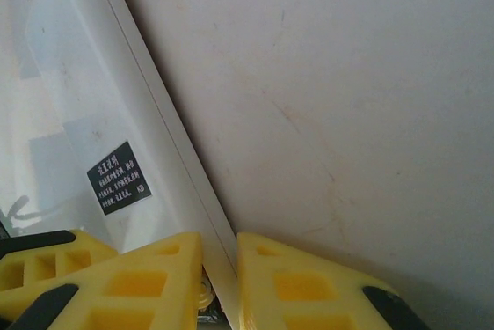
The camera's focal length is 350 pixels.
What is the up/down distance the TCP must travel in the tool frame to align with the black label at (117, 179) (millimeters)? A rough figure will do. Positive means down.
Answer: -6
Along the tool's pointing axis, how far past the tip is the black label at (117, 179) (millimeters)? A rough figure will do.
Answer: 23
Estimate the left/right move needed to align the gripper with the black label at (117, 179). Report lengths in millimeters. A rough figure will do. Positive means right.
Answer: -33
